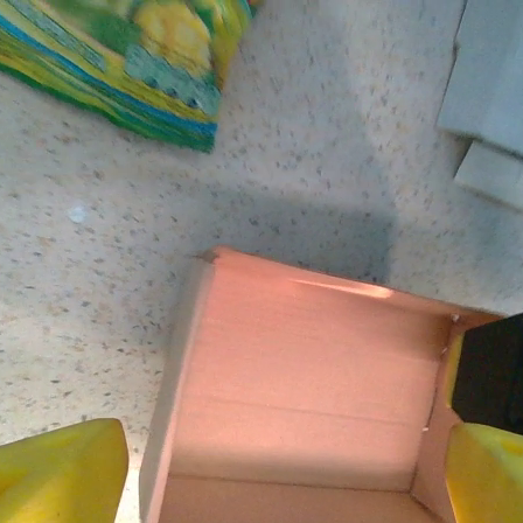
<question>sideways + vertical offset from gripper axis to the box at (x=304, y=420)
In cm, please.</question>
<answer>1 cm right, 10 cm down</answer>
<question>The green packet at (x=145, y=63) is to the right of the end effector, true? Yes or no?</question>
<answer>no</answer>
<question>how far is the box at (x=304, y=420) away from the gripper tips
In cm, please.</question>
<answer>14 cm</answer>
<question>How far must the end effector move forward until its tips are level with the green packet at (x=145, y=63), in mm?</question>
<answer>128 mm</answer>
